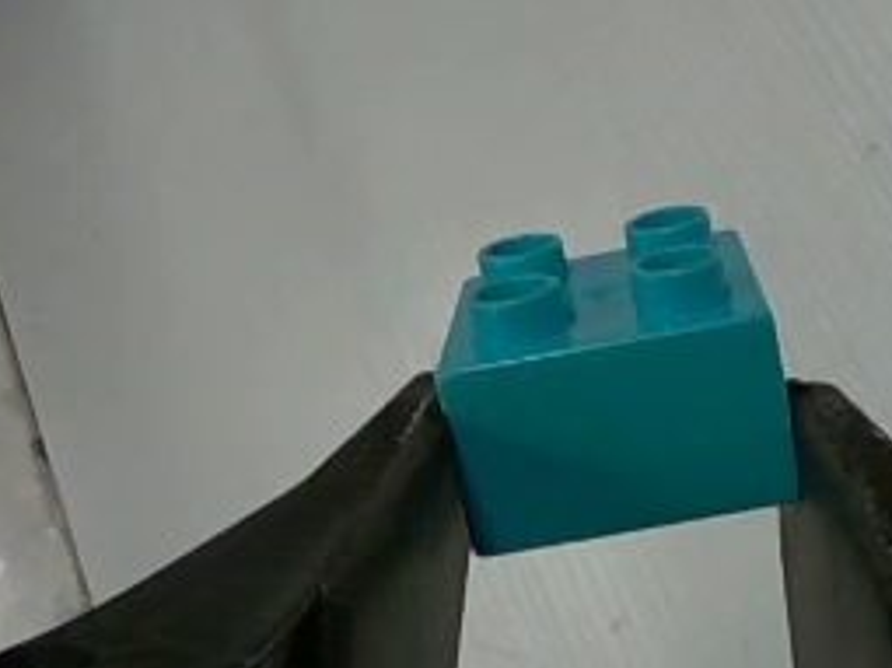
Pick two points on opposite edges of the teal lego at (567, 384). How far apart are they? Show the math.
Physical size ≈ 3.2 cm
Edges: (440, 407), (778, 346)
Apparent size = sqrt((778 - 440)^2 + (407 - 346)^2) = 343 px
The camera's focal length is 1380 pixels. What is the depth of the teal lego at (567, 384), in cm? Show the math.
Depth = focal length * physical size / apparent size = 1380 * 3.2 / 343 = 12.9 cm
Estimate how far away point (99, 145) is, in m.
0.439
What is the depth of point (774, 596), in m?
0.329
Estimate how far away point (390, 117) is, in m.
0.399
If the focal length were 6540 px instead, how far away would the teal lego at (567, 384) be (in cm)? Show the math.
Depth = focal length * physical size / apparent size = 6540 * 3.2 / 343 = 61.0 cm
